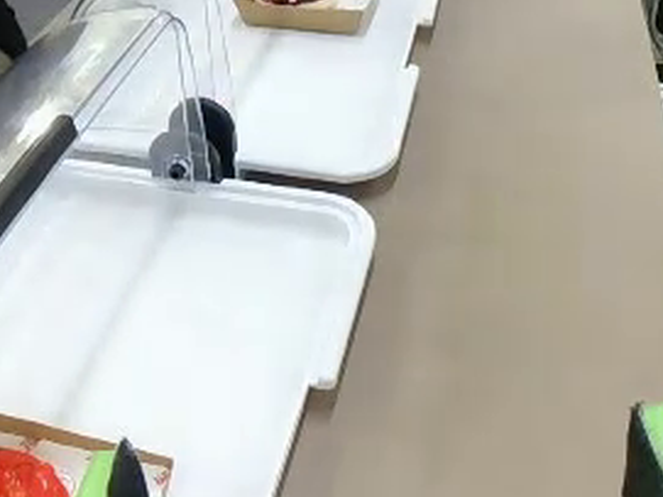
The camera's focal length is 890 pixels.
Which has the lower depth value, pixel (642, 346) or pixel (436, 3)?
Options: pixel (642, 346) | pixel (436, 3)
pixel (642, 346)
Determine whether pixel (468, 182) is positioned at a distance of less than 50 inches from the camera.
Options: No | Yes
Yes
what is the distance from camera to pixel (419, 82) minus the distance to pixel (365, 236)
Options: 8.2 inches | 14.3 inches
8.2 inches
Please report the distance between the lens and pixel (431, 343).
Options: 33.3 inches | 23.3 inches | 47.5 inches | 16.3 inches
23.3 inches
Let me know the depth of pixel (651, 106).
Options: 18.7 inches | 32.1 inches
32.1 inches
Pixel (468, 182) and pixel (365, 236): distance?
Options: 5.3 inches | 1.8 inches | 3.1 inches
5.3 inches
